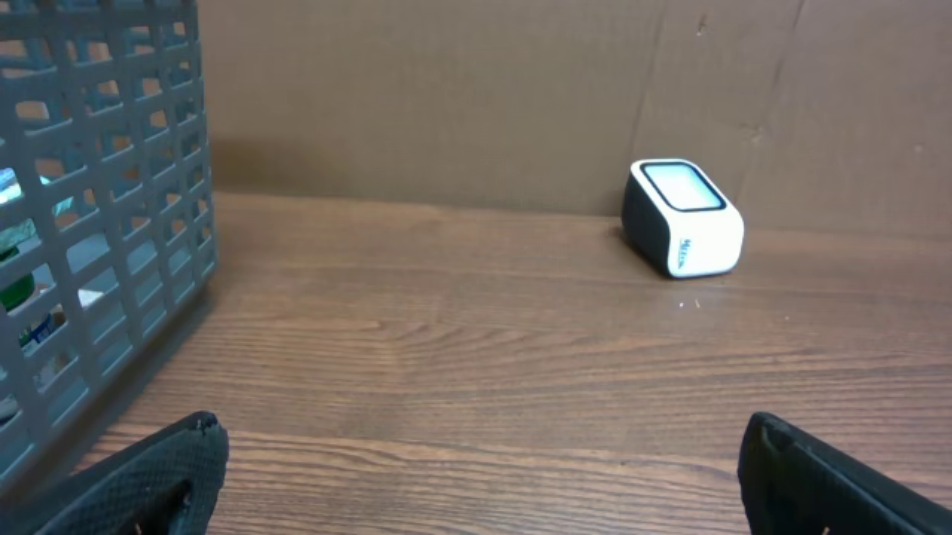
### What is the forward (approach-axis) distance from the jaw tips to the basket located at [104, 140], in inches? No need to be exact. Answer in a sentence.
In the gripper's forward direction, the gap from the tips to the basket located at [104, 140] measures 7 inches.

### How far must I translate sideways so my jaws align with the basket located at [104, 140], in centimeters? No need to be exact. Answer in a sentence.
Laterally, the basket located at [104, 140] lies away from the gripper tips by 19 centimeters left.

